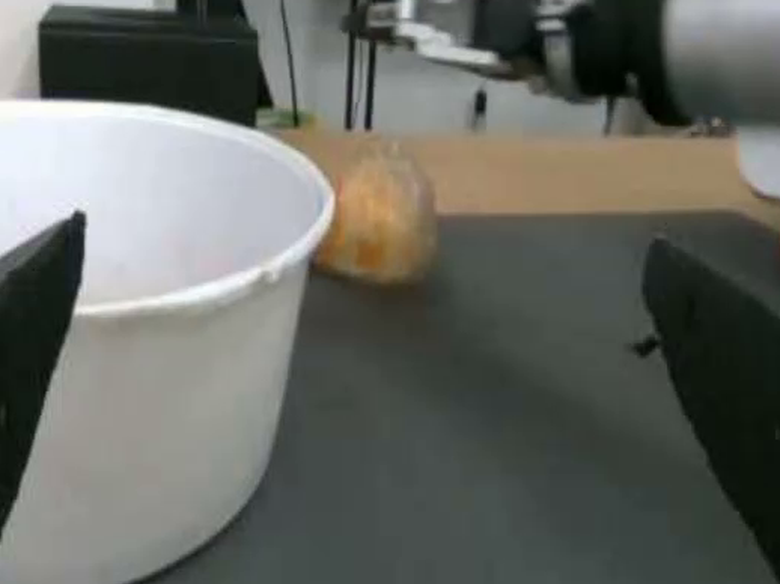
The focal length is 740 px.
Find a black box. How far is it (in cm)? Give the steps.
Position in the image: (142, 57)
Edge pixels: (40, 48), (258, 73)
Apparent size = sqrt((258 - 40)**2 + (73 - 48)**2) = 219 px
Real size ~ 20.0 cm
Depth = focal length * real size / apparent size = 740 * 20.0 / 219 = 67.6 cm
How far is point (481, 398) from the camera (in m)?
0.394
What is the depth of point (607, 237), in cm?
62.2
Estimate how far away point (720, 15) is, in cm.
31.6
